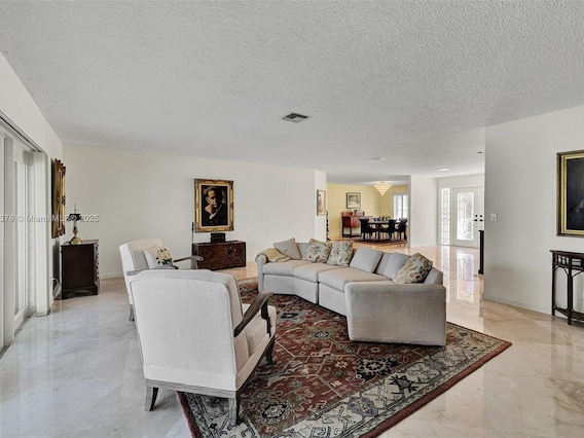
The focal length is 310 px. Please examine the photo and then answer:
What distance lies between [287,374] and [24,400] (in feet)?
5.98

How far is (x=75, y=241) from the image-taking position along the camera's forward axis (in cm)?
478

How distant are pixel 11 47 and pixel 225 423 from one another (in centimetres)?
303

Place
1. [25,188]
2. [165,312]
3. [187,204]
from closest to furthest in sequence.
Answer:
[165,312]
[25,188]
[187,204]

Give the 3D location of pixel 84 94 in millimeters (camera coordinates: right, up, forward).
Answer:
(-2115, 1277, 3183)

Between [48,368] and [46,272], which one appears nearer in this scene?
[48,368]

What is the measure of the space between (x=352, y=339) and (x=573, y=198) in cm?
310

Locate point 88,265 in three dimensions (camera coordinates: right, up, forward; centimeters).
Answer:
(-308, -71, 473)

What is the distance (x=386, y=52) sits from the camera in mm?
2314

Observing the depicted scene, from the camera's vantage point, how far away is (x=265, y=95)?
10.4 ft

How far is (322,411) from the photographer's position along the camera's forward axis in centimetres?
199

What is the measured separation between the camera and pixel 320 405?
2047 millimetres

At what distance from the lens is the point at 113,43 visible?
86.9 inches

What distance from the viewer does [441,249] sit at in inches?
382

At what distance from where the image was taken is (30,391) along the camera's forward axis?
2249 millimetres

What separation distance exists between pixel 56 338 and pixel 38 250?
1.36m

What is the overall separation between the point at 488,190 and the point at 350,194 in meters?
10.00

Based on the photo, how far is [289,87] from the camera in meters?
2.97

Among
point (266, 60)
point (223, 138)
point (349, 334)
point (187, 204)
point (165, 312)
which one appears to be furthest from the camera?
point (187, 204)

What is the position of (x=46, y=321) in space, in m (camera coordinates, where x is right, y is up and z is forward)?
(-2.90, -1.21, 3.69)

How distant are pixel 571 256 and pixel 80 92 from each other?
5537mm

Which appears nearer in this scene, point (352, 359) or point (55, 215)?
point (352, 359)

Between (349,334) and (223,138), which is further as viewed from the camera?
(223,138)
